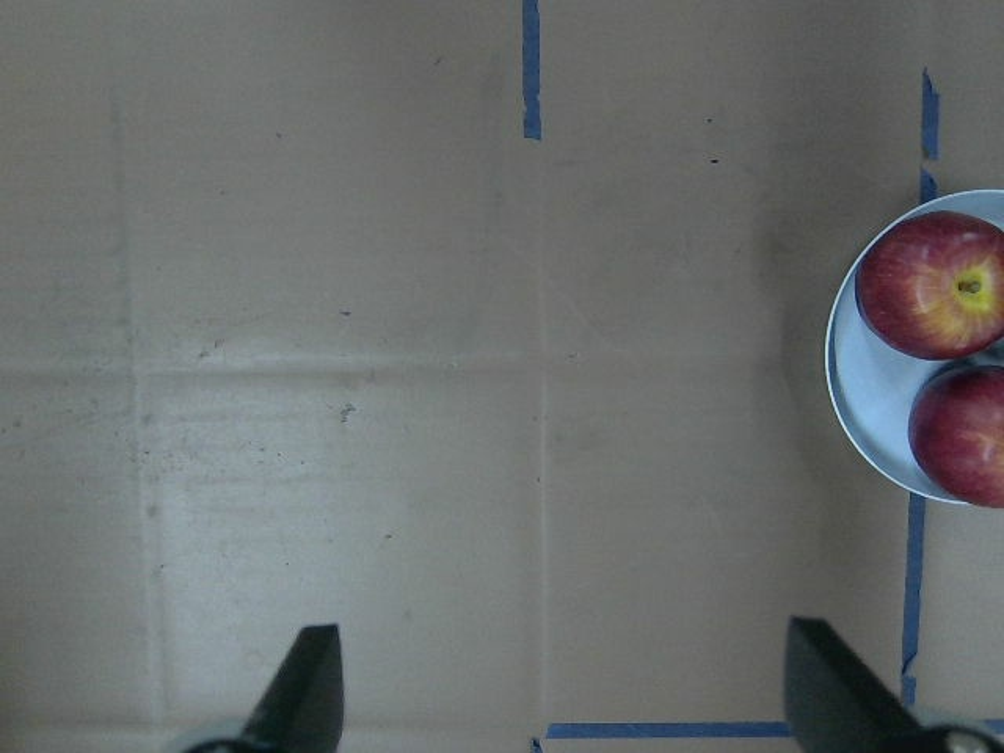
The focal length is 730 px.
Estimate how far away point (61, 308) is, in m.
0.444
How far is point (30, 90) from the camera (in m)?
0.432
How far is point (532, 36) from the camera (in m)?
0.423
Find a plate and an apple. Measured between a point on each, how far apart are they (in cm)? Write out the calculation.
Plate: pixel (873, 380), depth: about 42.8 cm
Apple: pixel (929, 281), depth: about 36.2 cm
Difference in the image plane: about 5.0 cm
Depth difference = 42.8 - 36.2 = 6.6 cm
Total distance = sqrt(difference in the image plane^2 + depth difference^2) = sqrt(5.0^2 + 6.6^2) = 8.3 cm
